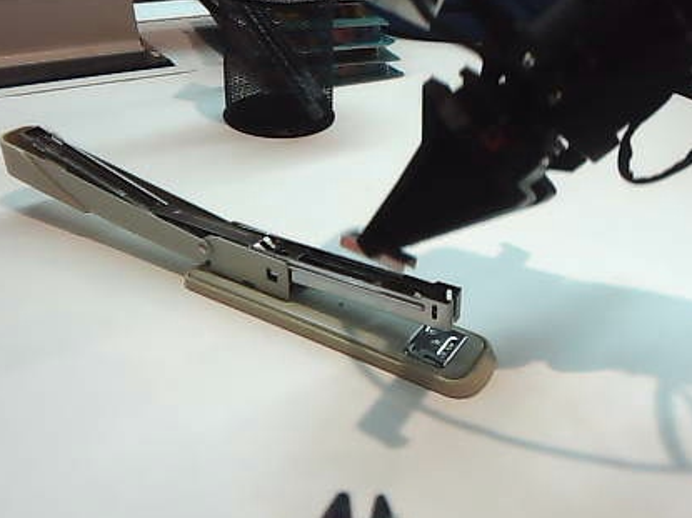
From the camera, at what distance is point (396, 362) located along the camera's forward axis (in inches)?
13.24

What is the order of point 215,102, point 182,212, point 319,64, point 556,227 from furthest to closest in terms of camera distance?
point 215,102
point 319,64
point 556,227
point 182,212

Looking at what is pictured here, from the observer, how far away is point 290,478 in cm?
29.3

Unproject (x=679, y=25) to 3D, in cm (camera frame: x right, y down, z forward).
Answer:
(11.5, -8.1, 24.9)

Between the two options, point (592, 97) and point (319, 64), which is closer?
point (592, 97)

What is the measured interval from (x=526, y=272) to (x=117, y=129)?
12.32 inches

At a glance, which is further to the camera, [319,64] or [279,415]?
[319,64]

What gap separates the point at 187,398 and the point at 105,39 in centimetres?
47.6

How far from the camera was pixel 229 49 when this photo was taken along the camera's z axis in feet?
1.80

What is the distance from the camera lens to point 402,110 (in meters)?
0.60

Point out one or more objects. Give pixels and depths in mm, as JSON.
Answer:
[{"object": "silver magazine", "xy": [361, 280], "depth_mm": 348}]

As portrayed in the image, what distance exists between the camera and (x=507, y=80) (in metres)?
0.27

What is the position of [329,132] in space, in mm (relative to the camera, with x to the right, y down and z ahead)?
(-12, -94, 563)

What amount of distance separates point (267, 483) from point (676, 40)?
0.716ft

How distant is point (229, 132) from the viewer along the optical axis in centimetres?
55.7

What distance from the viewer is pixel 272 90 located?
1.798 feet

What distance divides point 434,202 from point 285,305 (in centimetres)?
10.2

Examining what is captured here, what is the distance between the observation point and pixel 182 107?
0.59m
